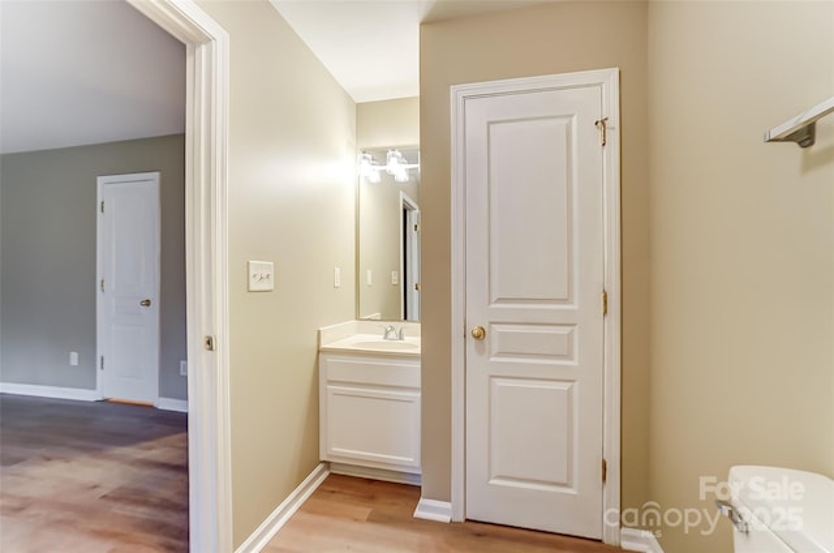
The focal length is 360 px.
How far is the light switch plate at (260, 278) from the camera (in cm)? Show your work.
Edges: (260, 260), (260, 291)
Actual size ≈ 13.8 cm
Apparent size = 291 − 260 = 31 px
Depth = focal length × actual size ÷ apparent size = 360 × 13.8 ÷ 31 = 160.3 cm
